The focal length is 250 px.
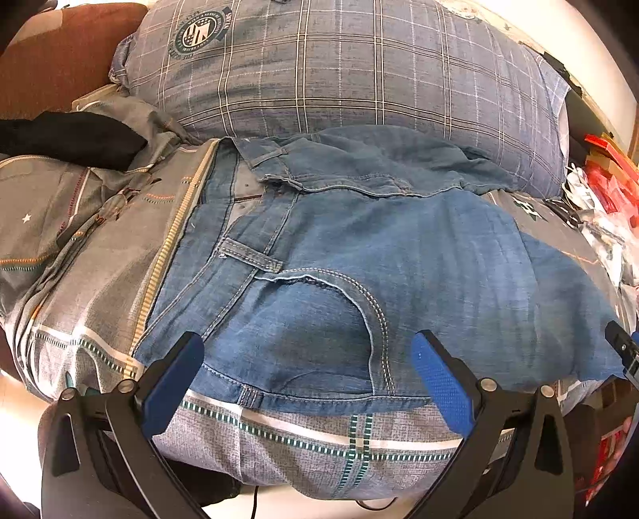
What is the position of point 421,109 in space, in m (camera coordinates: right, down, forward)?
(0.223, -0.304, 0.385)

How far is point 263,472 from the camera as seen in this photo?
0.333ft

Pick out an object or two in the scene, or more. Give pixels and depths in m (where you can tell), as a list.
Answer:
- big blue plaid pillow (340,72): 0.366 m
- black cloth (72,138)
- bed (100,288)

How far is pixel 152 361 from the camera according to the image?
0.411 ft

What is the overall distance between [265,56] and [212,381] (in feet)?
1.744

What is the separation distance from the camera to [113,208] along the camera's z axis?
0.248m

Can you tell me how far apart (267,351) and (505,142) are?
62.1 centimetres

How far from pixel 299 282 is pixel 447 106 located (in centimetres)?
48.8

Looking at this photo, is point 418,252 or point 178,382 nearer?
point 178,382

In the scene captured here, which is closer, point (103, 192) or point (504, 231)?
point (504, 231)

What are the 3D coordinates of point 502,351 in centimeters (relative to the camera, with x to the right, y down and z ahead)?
(15.2, 7.0, 14.1)

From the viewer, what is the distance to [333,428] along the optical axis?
11.9 cm

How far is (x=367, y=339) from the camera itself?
0.139 meters

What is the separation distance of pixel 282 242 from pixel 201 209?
0.102 meters

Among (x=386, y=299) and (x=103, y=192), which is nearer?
(x=386, y=299)

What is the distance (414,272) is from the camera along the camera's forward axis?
6.85 inches

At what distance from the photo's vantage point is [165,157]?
0.353 m

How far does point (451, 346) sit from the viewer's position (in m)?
0.145
